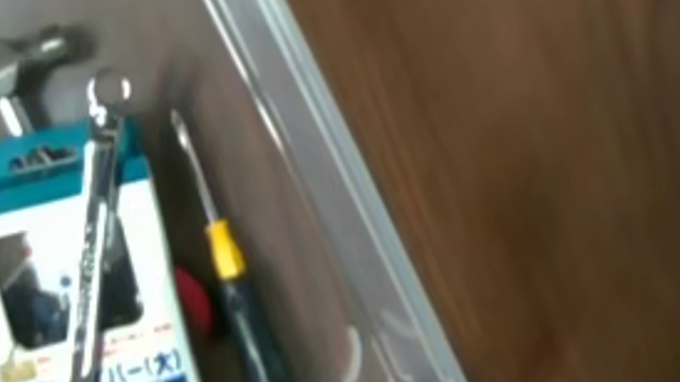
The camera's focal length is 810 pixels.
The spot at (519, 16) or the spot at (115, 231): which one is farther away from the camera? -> The spot at (519, 16).
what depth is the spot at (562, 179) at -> 38.7 centimeters.
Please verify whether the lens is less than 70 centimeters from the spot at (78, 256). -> Yep.
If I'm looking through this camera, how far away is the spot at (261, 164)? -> 35.9 centimeters.
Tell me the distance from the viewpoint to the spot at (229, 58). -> 35.2 centimeters.
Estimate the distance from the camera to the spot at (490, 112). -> 37.7 centimeters.
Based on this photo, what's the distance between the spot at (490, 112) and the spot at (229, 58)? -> 12.4 centimeters.
